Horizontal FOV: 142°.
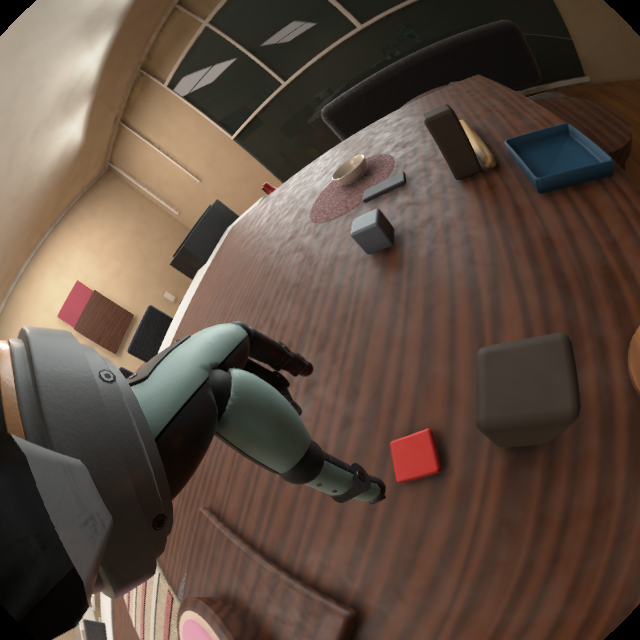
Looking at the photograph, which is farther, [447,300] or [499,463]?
[447,300]

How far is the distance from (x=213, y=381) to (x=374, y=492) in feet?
0.278

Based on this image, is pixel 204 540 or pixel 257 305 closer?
pixel 204 540

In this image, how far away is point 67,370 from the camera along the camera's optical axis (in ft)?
0.091

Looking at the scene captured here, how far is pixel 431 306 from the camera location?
12.68 inches

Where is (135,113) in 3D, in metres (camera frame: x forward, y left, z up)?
(2.165, 2.663, 2.981)

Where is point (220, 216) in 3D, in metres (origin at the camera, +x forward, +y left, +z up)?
(2.042, 0.881, 0.917)

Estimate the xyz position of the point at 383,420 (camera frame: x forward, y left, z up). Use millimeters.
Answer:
(289, -77, -121)

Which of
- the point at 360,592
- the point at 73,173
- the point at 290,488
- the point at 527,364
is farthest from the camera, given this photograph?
the point at 73,173

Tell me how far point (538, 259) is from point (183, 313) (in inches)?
69.88

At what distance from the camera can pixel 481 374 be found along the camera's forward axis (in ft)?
0.383

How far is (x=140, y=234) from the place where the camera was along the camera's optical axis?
3573 millimetres

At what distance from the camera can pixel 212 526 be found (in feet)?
1.127

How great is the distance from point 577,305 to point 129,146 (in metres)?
5.028

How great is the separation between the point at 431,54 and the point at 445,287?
84.61 inches

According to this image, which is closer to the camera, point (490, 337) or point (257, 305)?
point (490, 337)

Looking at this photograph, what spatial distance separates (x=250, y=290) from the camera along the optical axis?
795mm

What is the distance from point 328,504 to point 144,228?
495.4 cm

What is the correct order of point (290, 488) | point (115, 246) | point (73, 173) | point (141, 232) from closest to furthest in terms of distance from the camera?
point (290, 488)
point (73, 173)
point (115, 246)
point (141, 232)

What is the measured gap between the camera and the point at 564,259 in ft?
0.672

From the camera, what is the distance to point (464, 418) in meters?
0.224

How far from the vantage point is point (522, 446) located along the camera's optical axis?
16.7 centimetres

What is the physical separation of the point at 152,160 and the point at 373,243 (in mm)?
4462
